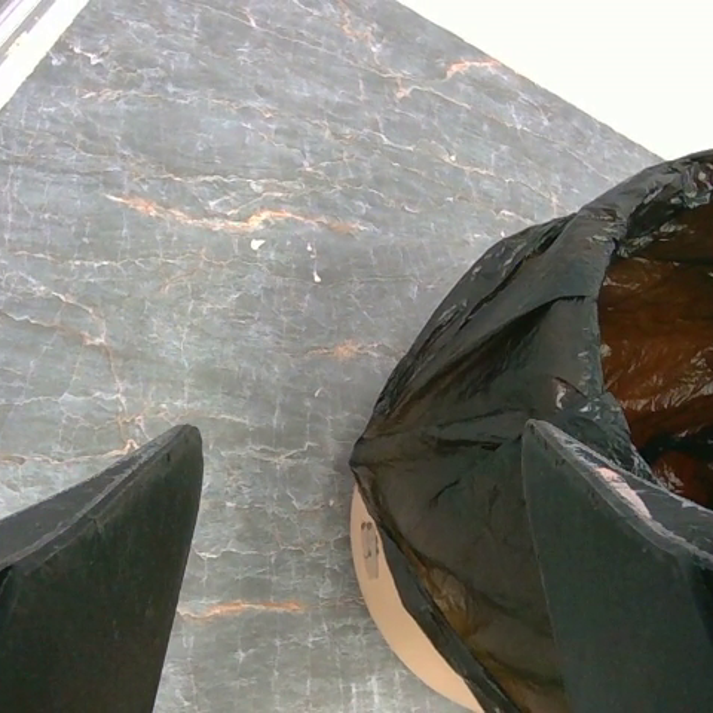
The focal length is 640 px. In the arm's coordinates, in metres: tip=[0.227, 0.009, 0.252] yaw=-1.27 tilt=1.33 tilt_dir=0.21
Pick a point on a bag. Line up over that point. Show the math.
Bag: pixel (701, 323)
Going straight down, the gripper lands at: (206, 562)
Error right in the image: about 0.227 m
Error up in the image: about 0.113 m
Image right, in the arm's axes = (cos(yaw), sin(yaw)) = (cos(-1.27), sin(-1.27)) = (0.296, -0.955)
Image up, in the arm's axes = (-sin(yaw), cos(yaw)) = (0.955, 0.296)
Move = error right * image right + error up * image up = 0.227 * (0.296, -0.955) + 0.113 * (0.955, 0.296) = (0.175, -0.183) m
New position = tip + move = (0.227, 0.009) + (0.175, -0.183) = (0.402, -0.174) m
Distance to move = sqrt(0.175^2 + (-0.183)^2) = 0.253 m
Already lined up (within 0.02 m)? 0.253 >= 0.02, so no
